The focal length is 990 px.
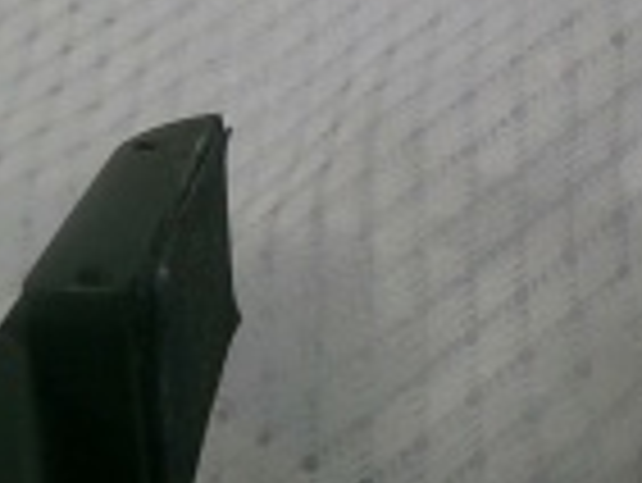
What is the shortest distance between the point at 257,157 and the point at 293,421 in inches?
1.43

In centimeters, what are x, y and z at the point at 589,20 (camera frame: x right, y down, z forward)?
(3.6, -3.0, 13.0)

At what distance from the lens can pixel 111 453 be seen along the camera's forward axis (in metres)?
0.072

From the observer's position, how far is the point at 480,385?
0.120m

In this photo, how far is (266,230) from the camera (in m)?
0.133

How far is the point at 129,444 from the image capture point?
0.235 feet

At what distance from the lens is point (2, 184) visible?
0.145 meters

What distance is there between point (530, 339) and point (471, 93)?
0.112 feet

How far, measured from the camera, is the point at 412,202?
129mm

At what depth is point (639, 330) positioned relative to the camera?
4.59 inches

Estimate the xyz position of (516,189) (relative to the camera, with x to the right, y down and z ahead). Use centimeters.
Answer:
(2.5, -0.7, 12.6)

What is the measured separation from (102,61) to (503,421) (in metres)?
0.078

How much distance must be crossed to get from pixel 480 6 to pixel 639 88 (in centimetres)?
2.5

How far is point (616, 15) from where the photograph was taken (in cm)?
12.9

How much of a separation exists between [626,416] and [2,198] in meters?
0.090

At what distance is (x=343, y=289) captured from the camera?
0.128 metres

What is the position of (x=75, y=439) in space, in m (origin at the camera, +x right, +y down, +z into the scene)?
(-0.017, 0.014, 0.072)

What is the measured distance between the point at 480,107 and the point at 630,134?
20 millimetres
